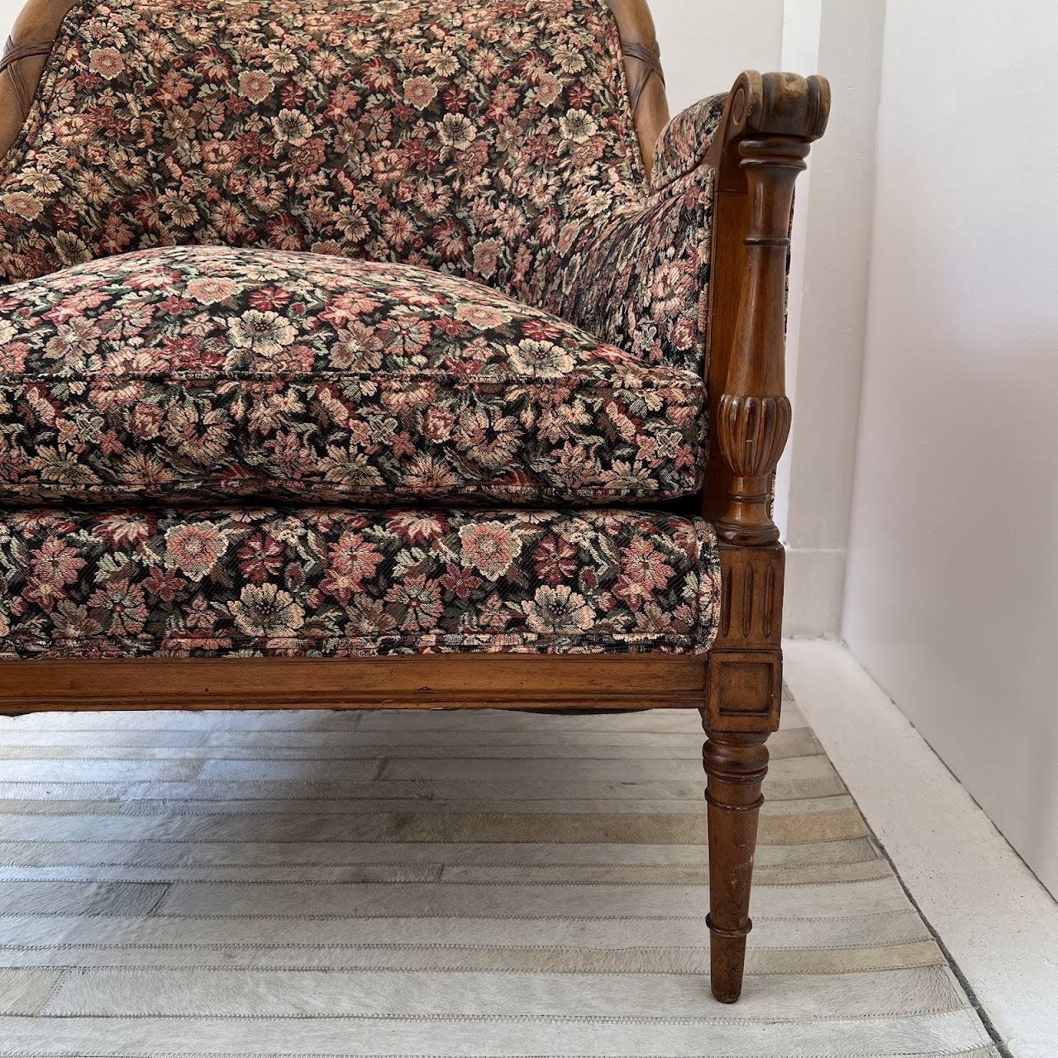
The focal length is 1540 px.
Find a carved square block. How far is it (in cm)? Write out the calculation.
Position in the image: (744, 690)
Endpoints: (732, 730), (755, 650)
Size in the image = sqrt((755 - 732)**2 + (730 - 650)**2) = 83 px
Actual size ~ 5.8 cm
Depth = focal length * actual size / size in the image = 1540 * 5.8 / 83 = 107.6 cm
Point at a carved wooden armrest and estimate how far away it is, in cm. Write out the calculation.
Position in the image: (755, 291)
Endpoints: (733, 540), (767, 75)
Size in the image = sqrt((767 - 733)**2 + (540 - 75)**2) = 466 px
Actual size ~ 31.7 cm
Depth = focal length * actual size / size in the image = 1540 * 31.7 / 466 = 104.8 cm
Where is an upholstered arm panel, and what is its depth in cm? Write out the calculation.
Position in the image: (646, 254)
Endpoints: (608, 340), (714, 95)
Size in the image = sqrt((714 - 608)**2 + (340 - 95)**2) = 267 px
Actual size ~ 20.3 cm
Depth = focal length * actual size / size in the image = 1540 * 20.3 / 267 = 117.1 cm
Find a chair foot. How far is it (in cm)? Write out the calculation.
Position in the image: (731, 849)
Endpoints: (725, 1001), (736, 734)
Size in the image = sqrt((736 - 725)**2 + (1001 - 734)**2) = 267 px
Actual size ~ 19.0 cm
Depth = focal length * actual size / size in the image = 1540 * 19.0 / 267 = 109.6 cm
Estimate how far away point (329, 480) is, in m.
1.056
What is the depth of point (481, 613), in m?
1.055
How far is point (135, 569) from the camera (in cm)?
104.5
